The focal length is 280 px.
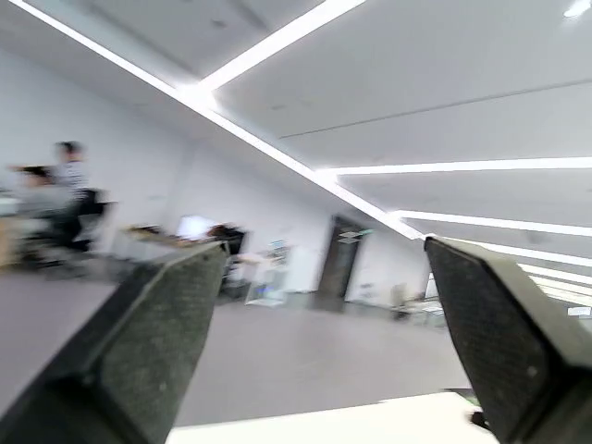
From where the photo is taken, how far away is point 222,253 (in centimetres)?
9.5

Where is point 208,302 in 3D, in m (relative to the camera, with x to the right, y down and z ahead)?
(-0.029, 0.019, 0.084)

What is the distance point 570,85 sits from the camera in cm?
195.1

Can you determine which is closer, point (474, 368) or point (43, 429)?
point (43, 429)

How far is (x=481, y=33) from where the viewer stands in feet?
5.99

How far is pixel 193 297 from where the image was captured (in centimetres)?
7.6

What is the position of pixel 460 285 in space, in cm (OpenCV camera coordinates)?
(4.0, 1.2, 7.3)

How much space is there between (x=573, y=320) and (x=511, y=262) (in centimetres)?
1.7

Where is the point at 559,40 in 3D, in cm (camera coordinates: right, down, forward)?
(159.0, -123.9, 170.1)

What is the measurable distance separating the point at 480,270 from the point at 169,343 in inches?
2.95

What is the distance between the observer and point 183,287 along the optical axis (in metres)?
0.07

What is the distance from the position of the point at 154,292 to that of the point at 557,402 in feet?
0.26

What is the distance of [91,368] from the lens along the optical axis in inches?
1.89

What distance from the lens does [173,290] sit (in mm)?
68

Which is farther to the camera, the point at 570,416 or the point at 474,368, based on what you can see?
the point at 474,368

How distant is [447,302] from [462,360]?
1.5 centimetres

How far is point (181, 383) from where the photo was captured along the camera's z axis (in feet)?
0.23

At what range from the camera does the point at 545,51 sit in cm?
179.3

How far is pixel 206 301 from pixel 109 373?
0.03m

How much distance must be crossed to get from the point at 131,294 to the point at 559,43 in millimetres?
2647
